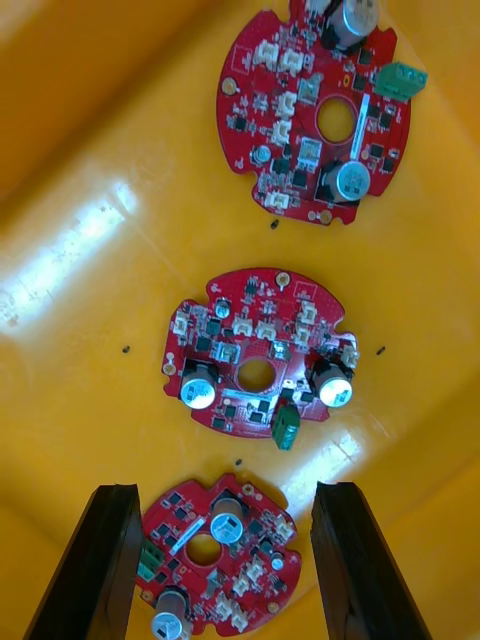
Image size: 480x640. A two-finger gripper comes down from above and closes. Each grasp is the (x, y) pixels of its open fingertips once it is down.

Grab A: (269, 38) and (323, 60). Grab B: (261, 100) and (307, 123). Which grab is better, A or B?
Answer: B

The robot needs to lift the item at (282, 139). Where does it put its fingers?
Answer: [[250, 110], [311, 128]]

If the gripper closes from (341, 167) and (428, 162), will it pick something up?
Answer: No

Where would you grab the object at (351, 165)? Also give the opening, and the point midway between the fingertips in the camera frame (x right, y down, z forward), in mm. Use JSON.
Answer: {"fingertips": [[331, 132], [344, 225]], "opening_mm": 41, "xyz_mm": [48, -58, 174]}

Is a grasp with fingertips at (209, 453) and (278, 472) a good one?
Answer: No

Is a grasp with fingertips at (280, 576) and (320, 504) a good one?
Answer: No

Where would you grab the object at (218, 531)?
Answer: [[188, 531], [260, 504]]

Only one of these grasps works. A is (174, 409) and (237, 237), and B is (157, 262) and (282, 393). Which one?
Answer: A

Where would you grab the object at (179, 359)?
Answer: [[201, 415], [245, 239]]

